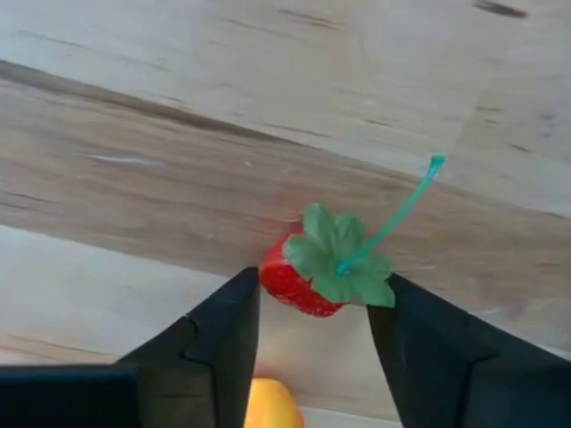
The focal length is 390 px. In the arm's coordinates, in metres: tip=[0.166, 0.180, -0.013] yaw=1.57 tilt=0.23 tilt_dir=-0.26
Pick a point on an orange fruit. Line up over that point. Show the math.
Orange fruit: at (268, 408)
Where the gripper would land: (319, 279)
Gap right in the picture ≈ -0.014 m
Gap up in the picture ≈ -0.040 m
Picture right, in the arm's axes = (cos(yaw), sin(yaw)) = (cos(1.57), sin(1.57)) = (0.001, 1.000)
Picture up, in the arm's axes = (-sin(yaw), cos(yaw)) = (-1.000, 0.001)
Move = gap right × picture right + gap up × picture up = -0.014 × (0.001, 1.000) + (-0.040) × (-1.000, 0.001) = (0.040, -0.014) m
Goal = tip + move = (0.166, 0.180) + (0.040, -0.014) = (0.206, 0.166) m
Length of the move = √(0.040² + (-0.014)²) = 0.042 m
Already lined up (within 0.02 m)? 0.042 ≥ 0.02, so no
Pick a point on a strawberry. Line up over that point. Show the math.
Strawberry: at (305, 277)
Where the gripper would land: (319, 279)
Gap right in the picture ≈ -0.005 m
Gap up in the picture ≈ 0.015 m
Picture right, in the arm's axes = (cos(yaw), sin(yaw)) = (cos(1.57), sin(1.57)) = (0.001, 1.000)
Picture up, in the arm's axes = (-sin(yaw), cos(yaw)) = (-1.000, 0.001)
Move = gap right × picture right + gap up × picture up = -0.005 × (0.001, 1.000) + 0.015 × (-1.000, 0.001) = (-0.015, -0.005) m
Goal = tip + move = (0.166, 0.180) + (-0.015, -0.005) = (0.151, 0.175) m
Length of the move = √((-0.015)² + (-0.005)²) = 0.016 m
Already lined up (within 0.02 m)? 0.016 < 0.02, so yes
